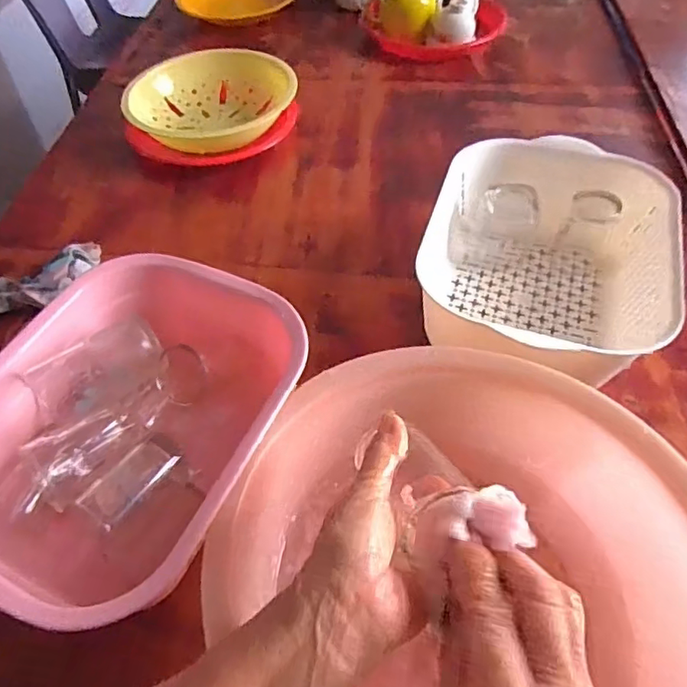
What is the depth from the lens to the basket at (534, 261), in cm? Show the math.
Opposite edges: (415, 261), (683, 261)
True size parallel to the image plane ≈ 27.4 cm
Size in the image = 683 − 415 = 268 px
Focal length ≈ 550 px
Depth = focal length × true size / size in the image = 550 × 27.4 / 268 = 56.2 cm
